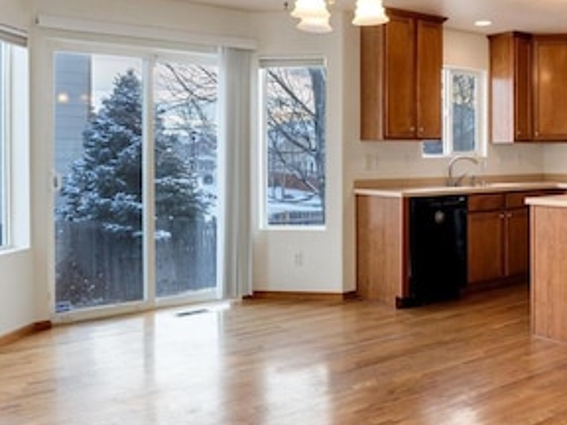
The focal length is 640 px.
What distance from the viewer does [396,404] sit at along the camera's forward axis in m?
3.11

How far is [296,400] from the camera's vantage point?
323 centimetres

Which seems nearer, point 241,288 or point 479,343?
point 479,343

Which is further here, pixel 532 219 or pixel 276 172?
pixel 276 172

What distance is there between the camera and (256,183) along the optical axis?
18.1 ft

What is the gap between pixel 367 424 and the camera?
289cm

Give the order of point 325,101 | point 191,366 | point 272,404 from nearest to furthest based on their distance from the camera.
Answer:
1. point 272,404
2. point 191,366
3. point 325,101

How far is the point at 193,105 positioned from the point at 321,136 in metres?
1.08

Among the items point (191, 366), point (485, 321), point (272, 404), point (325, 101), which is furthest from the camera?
point (325, 101)

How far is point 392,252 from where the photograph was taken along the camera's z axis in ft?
16.8

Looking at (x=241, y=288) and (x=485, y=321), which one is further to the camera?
(x=241, y=288)

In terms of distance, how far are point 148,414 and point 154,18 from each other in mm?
3131

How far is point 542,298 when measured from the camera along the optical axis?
13.2 feet

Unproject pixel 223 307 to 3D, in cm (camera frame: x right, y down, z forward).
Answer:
(-45, 76, 530)

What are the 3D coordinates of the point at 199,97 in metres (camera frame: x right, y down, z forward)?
(-0.66, -0.96, 5.40)

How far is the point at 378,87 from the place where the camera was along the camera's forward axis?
5311 millimetres

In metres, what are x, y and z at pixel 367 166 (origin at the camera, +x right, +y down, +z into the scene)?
(0.75, -0.41, 5.56)

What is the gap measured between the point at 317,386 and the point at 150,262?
2.28 metres

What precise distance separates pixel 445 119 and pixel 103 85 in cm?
315

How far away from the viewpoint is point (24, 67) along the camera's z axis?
467cm

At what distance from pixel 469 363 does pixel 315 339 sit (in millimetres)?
1063

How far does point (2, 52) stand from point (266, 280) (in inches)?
103

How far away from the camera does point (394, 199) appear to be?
5090 millimetres
